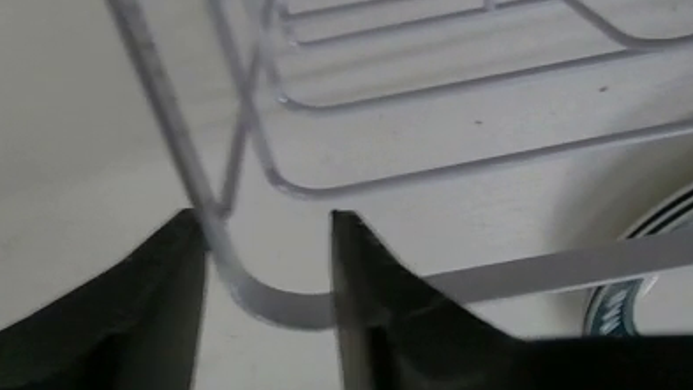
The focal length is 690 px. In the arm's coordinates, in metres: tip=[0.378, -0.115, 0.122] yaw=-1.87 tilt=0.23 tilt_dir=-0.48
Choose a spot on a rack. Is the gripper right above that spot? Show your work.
Rack: pixel (284, 23)
Where the gripper would land: (260, 2)
Offset right in the image ~ 0.008 m
Offset up in the image ~ -0.009 m
Image right, in the arm's axes = (cos(yaw), sin(yaw)) = (cos(-1.87), sin(-1.87)) = (-0.295, -0.956)
Image up, in the arm's axes = (-sin(yaw), cos(yaw)) = (0.956, -0.295)
Move = offset right * image right + offset up * image up = 0.008 * (-0.295, -0.956) + (-0.009) * (0.956, -0.295) = (-0.011, -0.005) m
Goal = tip + move = (0.378, -0.115) + (-0.011, -0.005) = (0.367, -0.120) m
Length of the move = sqrt((-0.011)**2 + (-0.005)**2) = 0.012 m
Lined up (within 0.02 m)? 0.012 < 0.02, so yes
